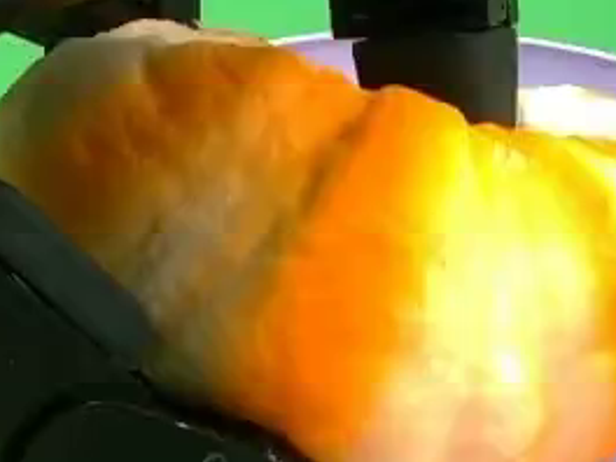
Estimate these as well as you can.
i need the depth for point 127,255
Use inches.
4 in
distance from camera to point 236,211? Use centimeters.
11 cm
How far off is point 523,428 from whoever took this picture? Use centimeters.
11 cm
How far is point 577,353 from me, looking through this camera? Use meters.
0.12 m
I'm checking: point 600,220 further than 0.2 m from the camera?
no
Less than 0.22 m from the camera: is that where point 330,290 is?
yes
